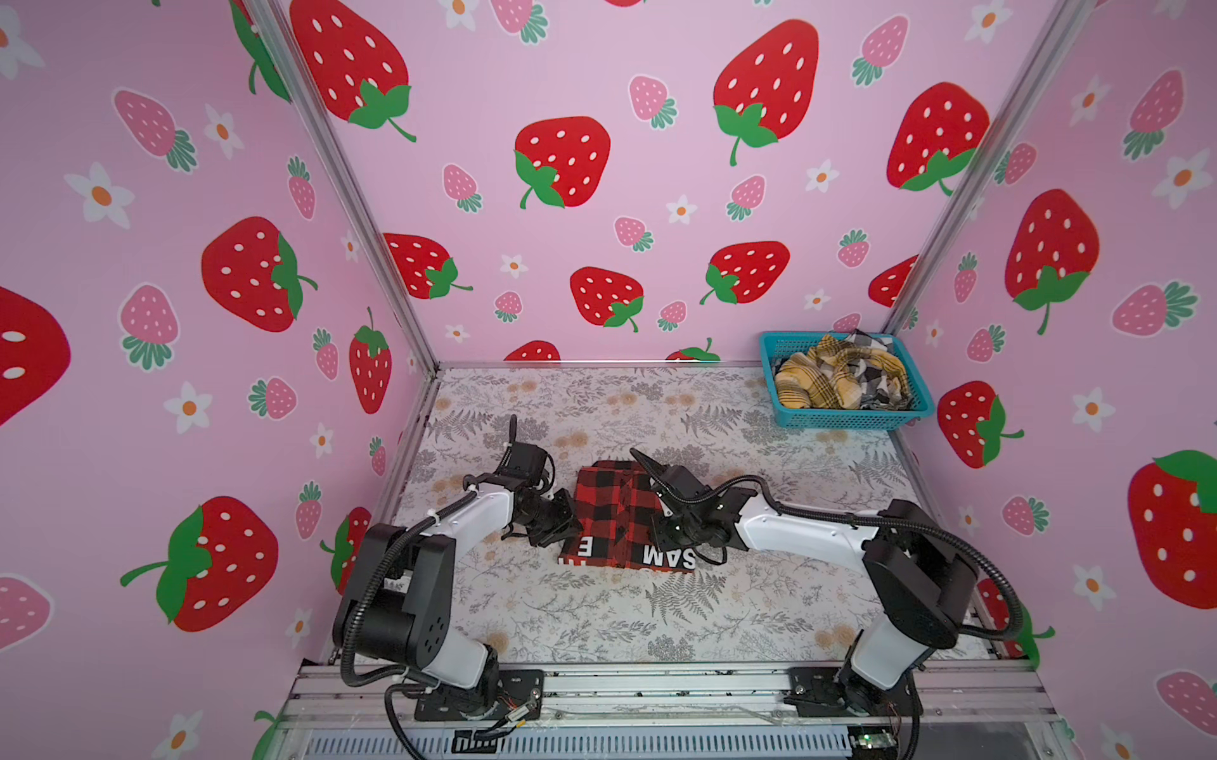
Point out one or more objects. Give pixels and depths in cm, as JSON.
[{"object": "aluminium base rail frame", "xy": [317, 712], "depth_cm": 74.4}, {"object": "teal plastic basket", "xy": [817, 381], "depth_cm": 105.8}, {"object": "yellow plaid shirt", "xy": [823, 377], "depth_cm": 105.9}]
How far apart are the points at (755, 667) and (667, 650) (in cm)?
15.2
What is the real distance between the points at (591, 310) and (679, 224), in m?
0.298
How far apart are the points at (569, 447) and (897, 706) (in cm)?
76.2
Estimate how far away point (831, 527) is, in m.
0.524
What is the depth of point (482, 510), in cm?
58.6
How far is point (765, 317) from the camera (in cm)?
116.6
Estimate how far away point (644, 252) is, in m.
1.025
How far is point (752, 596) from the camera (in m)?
0.859
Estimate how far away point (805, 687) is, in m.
0.755
